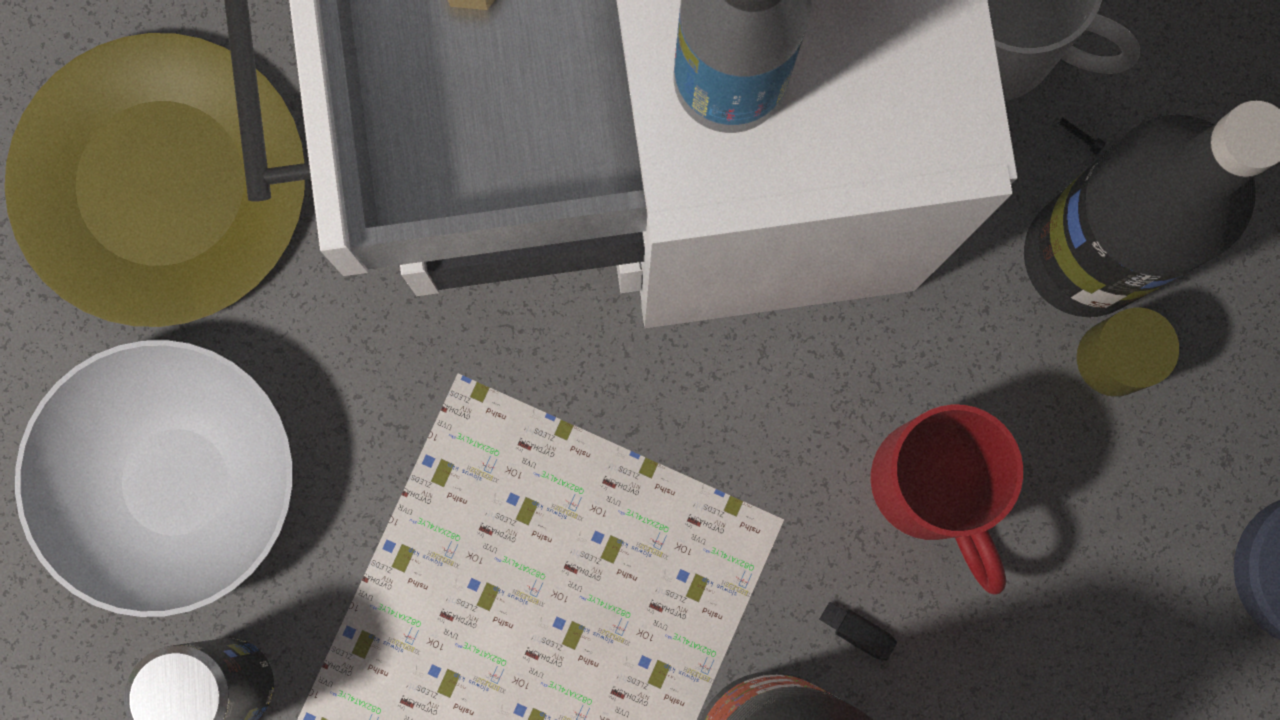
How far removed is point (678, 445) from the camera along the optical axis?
3.606 feet

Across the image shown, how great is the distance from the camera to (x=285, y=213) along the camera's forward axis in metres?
1.099

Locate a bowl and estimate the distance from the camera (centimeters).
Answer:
(153,478), 109.0 centimeters

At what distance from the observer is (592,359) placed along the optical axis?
1105 millimetres

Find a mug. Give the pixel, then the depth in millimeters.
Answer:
(951,483), 1094 millimeters

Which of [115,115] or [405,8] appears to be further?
[115,115]

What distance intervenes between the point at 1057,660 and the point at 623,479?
0.896ft

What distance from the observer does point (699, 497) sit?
1095mm

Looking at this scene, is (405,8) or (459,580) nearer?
(405,8)

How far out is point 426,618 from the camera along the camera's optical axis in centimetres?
108.6

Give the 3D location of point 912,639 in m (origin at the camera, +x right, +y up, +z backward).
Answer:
(0.158, -0.162, -1.087)

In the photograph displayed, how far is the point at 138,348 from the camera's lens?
3.446 ft

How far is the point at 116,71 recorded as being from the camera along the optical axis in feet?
3.642

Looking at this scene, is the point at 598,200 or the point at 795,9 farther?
the point at 598,200

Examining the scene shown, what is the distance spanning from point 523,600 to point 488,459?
85 mm

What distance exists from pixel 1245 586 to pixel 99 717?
0.662m

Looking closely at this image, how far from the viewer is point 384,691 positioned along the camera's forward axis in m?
1.081

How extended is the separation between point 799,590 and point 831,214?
1.071 ft

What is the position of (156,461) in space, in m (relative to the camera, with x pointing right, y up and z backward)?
(-0.282, -0.059, -1.091)
